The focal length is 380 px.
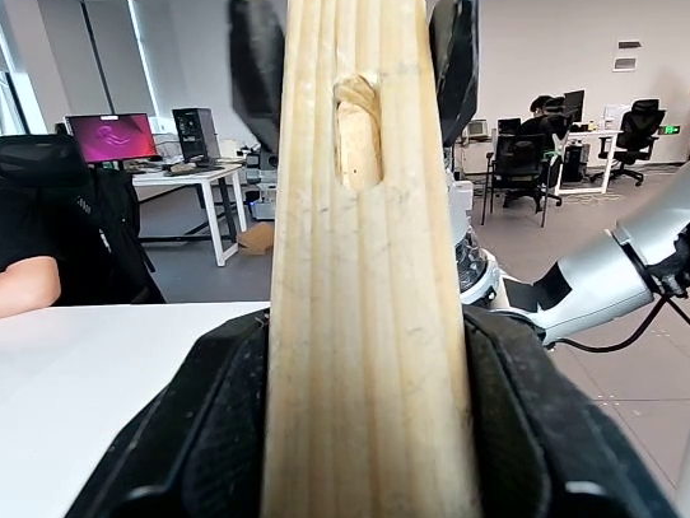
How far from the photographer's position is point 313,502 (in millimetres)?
63

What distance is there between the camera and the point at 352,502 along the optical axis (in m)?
0.062

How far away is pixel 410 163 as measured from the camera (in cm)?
8.7

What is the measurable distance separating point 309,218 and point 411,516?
6.0 cm

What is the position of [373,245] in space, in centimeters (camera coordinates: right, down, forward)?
(0.6, -0.3, 8.0)

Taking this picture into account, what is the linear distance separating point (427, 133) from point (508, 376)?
58 millimetres

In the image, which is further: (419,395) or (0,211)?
(0,211)

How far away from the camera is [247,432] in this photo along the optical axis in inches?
2.57

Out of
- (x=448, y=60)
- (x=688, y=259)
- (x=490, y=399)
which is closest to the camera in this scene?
(x=490, y=399)

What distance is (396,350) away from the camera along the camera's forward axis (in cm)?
7.1

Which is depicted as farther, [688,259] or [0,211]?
[0,211]

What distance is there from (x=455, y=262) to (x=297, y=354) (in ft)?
0.123

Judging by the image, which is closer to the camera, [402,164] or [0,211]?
[402,164]

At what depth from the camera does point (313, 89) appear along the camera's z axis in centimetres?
10.0

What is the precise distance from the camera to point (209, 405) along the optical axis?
2.22 inches

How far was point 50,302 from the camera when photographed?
0.866 m

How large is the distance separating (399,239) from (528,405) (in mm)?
40

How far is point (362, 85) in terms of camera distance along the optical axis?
0.099 m

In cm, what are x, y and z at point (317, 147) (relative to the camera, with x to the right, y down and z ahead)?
(-0.6, -2.6, 9.2)

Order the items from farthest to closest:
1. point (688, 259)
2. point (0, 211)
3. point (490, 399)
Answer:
point (0, 211)
point (688, 259)
point (490, 399)

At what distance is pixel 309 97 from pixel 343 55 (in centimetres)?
1.5

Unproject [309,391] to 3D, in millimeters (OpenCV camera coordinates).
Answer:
(-6, 25, 70)

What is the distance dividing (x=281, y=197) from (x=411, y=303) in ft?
0.126
